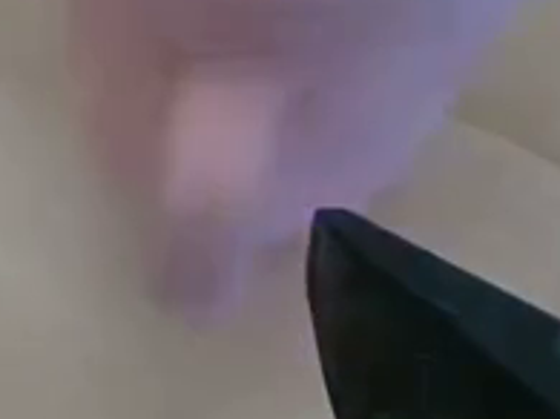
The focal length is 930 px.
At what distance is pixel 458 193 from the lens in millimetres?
223

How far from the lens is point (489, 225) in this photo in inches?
8.67

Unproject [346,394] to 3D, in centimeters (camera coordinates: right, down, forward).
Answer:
(0.6, 1.9, 10.3)

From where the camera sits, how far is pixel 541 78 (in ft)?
0.788

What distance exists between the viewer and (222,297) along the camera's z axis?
19.8 cm

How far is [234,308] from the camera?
0.204 metres

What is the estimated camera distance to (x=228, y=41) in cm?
13.7

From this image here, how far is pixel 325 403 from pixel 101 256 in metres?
0.055

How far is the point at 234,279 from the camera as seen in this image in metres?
0.203

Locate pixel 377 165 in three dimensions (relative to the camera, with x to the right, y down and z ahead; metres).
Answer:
(0.019, -0.009, 0.200)

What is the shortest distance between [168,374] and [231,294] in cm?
2.2

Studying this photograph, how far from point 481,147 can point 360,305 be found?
0.138 metres

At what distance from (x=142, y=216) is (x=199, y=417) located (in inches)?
1.79

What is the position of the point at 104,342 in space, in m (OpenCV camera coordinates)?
(-0.037, 0.028, 0.197)

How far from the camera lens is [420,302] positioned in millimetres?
87

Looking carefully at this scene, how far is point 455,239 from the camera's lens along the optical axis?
0.218 metres

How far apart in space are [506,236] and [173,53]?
10.4cm
